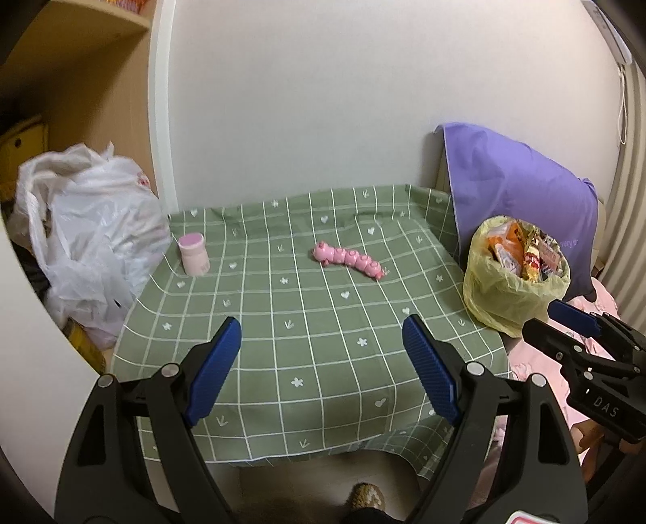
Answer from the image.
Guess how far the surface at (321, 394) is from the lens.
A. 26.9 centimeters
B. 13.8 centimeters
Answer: A
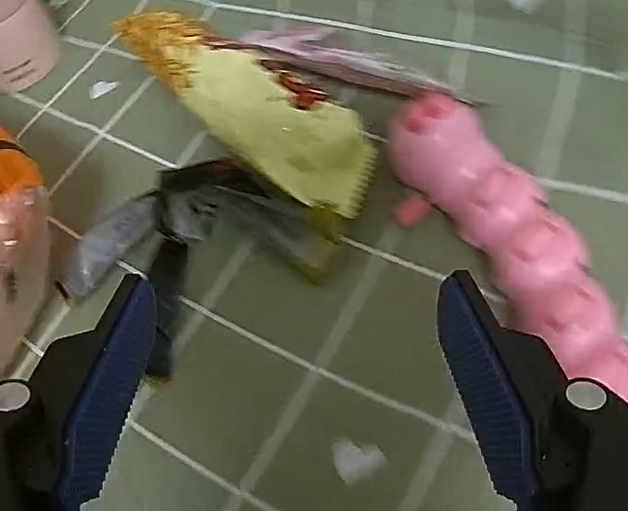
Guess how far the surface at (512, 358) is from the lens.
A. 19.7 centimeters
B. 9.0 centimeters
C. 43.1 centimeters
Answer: B
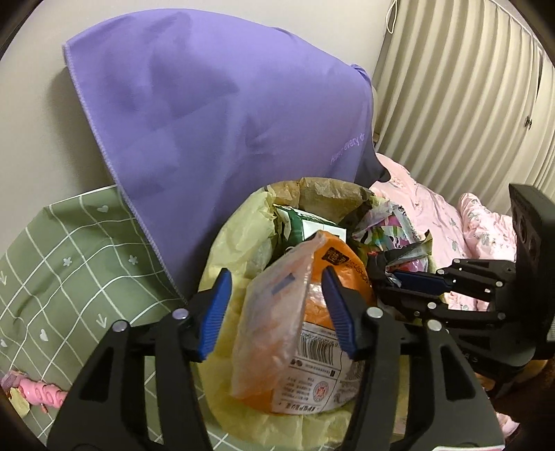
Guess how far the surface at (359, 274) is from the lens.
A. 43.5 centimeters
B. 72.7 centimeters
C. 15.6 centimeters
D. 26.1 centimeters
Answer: C
